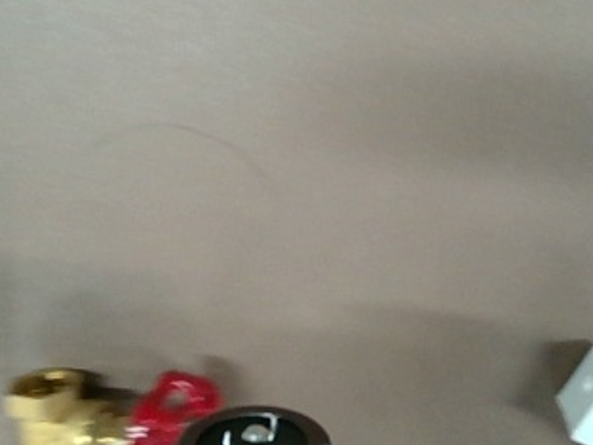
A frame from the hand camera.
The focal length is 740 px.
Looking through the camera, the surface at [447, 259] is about 246 mm away.
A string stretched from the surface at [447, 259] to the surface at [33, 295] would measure 147 mm.
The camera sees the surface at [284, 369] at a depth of 260 mm.
